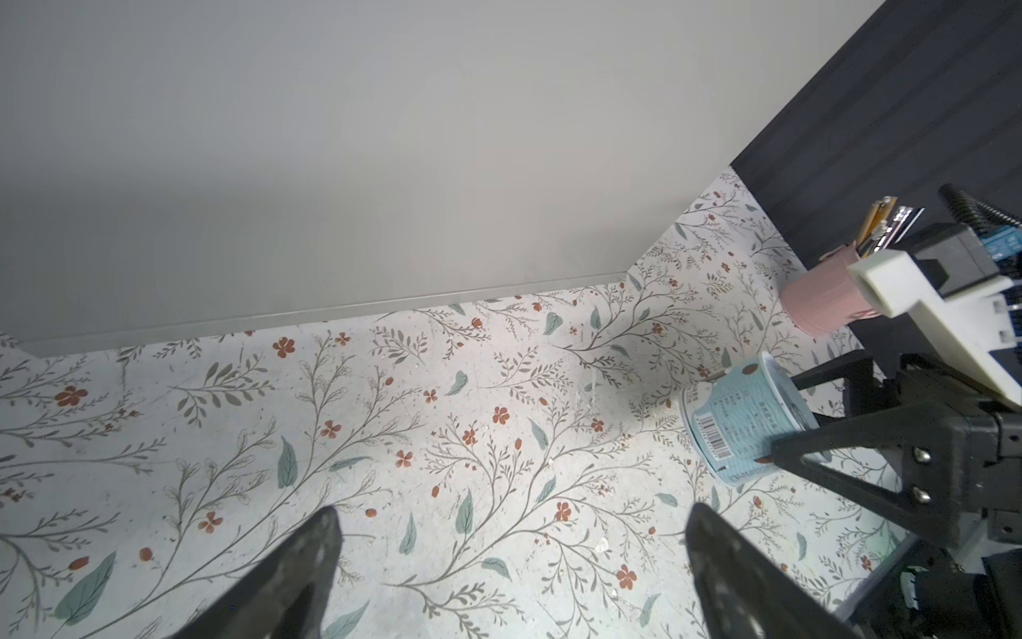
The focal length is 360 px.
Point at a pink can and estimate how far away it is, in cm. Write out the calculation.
Pixel: (825, 302)
Edges: (815, 266), (838, 328)
Apparent size = sqrt((838 - 815)^2 + (328 - 266)^2) = 66 px
Physical size ≈ 9.3 cm
Depth = focal length * physical size / apparent size = 360 * 9.3 / 66 = 50.7 cm
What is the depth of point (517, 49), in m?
0.178
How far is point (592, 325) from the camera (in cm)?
43.0
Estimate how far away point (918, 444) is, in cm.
18.0
